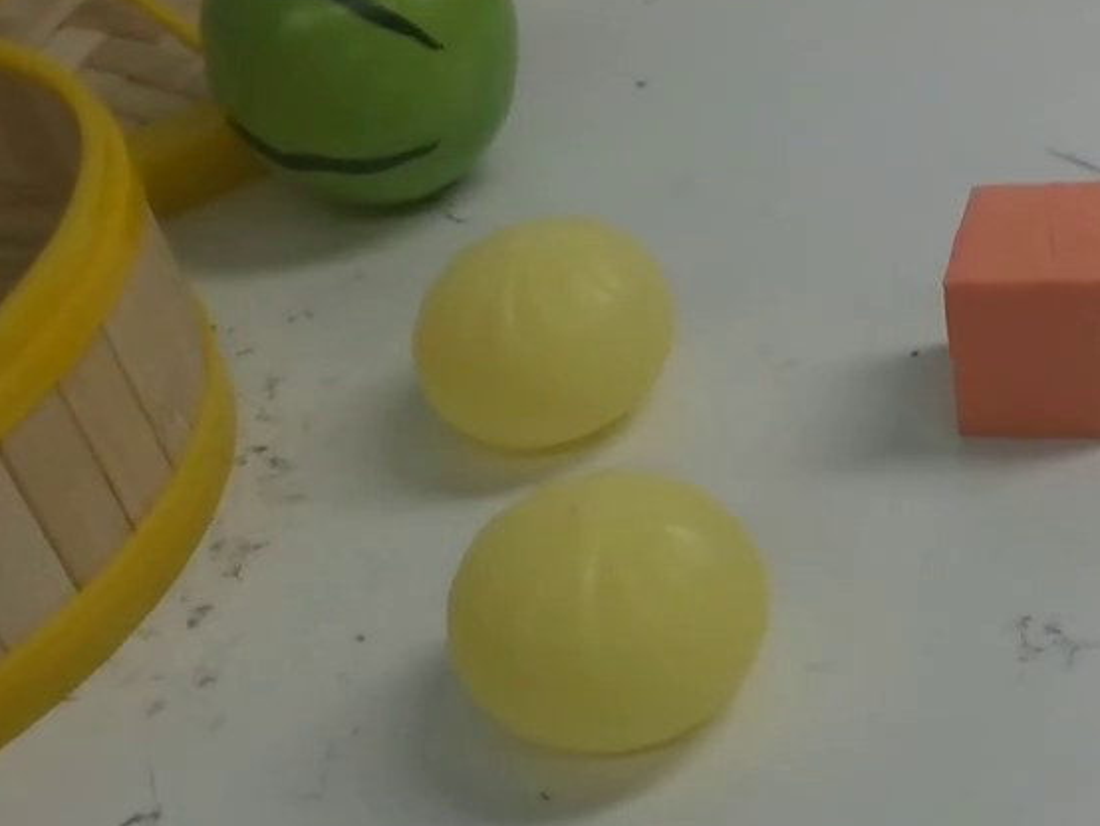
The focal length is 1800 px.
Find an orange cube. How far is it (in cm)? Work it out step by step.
Pixel: (1047, 273)
Opposite edges: (1048, 183), (1048, 437)
Apparent span = 437 − 183 = 254 px
True span ≈ 4.7 cm
Depth = focal length × true span / apparent span = 1800 × 4.7 / 254 = 33.3 cm
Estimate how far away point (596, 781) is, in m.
0.301
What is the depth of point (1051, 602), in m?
0.310
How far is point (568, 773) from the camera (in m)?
0.304
